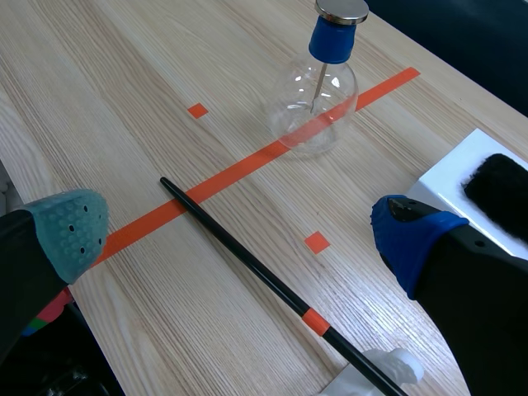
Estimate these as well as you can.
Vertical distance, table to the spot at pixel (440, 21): 0.016 m.
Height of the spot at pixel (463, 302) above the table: 0.223 m.
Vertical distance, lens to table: 0.295 m.
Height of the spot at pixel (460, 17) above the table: 0.032 m.
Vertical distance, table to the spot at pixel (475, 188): 0.079 m.
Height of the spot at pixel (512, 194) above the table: 0.082 m.
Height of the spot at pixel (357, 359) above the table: 0.036 m.
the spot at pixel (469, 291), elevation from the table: 0.226 m.
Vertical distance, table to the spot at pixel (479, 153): 0.078 m.
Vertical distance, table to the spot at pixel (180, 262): 0.000 m.
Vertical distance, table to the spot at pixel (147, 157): 0.000 m.
